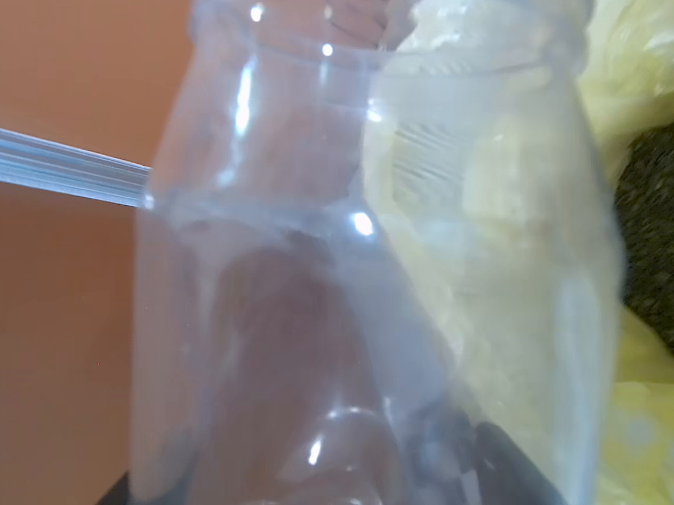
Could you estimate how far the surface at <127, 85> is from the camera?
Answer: About 45.8 cm from the camera.
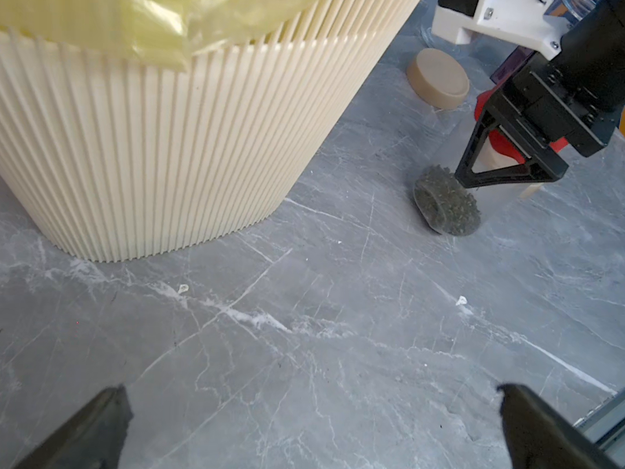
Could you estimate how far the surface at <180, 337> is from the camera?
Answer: About 27.7 cm from the camera.
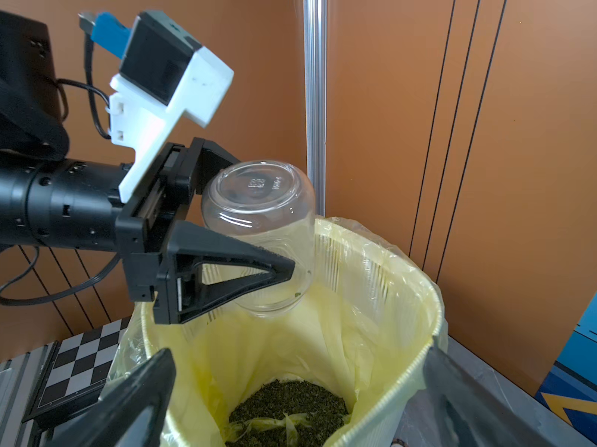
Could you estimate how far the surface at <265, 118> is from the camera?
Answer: About 66.5 cm from the camera.
